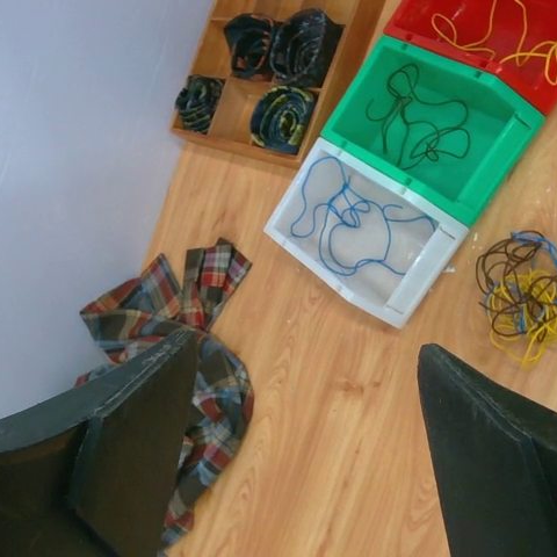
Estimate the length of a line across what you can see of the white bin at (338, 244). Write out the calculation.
Physical span ~ 18.6 cm
Edges: (289, 186), (434, 281)
Span in the image = sqrt((434 - 289)**2 + (281 - 186)**2) = 173 px
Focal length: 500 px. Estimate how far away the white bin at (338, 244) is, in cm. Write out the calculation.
Depth = focal length * physical span / span in the image = 500 * 18.6 / 173 = 53.8 cm
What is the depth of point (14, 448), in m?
0.06
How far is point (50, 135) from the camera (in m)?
0.63
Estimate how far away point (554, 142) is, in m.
0.48
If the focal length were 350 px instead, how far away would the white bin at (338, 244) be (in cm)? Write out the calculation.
Depth = focal length * physical span / span in the image = 350 * 18.6 / 173 = 37.6 cm
